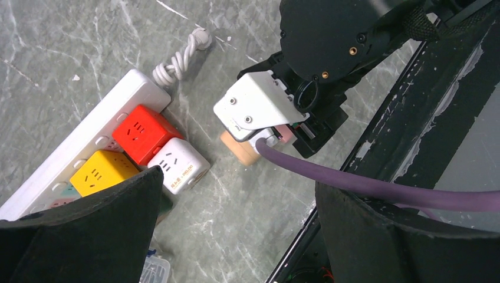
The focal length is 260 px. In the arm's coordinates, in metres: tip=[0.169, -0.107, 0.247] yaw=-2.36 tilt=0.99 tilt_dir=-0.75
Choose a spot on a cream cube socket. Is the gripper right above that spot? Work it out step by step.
Cream cube socket: pixel (184, 166)
Where the gripper would land: (254, 170)
Error right in the picture ≈ -0.090 m
Error up in the picture ≈ 0.005 m
Picture right, in the arm's axes = (cos(yaw), sin(yaw)) = (cos(-2.36), sin(-2.36)) = (-0.710, -0.704)
Picture up, in the arm's axes = (-sin(yaw), cos(yaw)) = (0.704, -0.710)
Move = error right * picture right + error up * picture up = -0.090 * (-0.710, -0.704) + 0.005 * (0.704, -0.710) = (0.067, 0.060) m
Goal = tip + move = (0.169, -0.107) + (0.067, 0.060) = (0.236, -0.047) m
Distance to move = sqrt(0.067^2 + 0.060^2) = 0.090 m
Lined up (within 0.02 m)? 0.090 >= 0.02, so no
